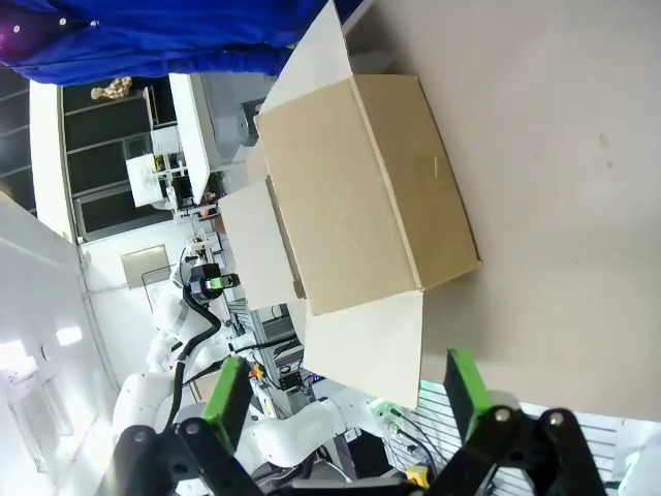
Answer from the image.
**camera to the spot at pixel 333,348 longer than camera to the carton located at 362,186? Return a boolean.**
True

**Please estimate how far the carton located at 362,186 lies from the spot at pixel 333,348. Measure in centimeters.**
28 centimetres.

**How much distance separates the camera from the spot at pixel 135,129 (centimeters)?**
588 centimetres.

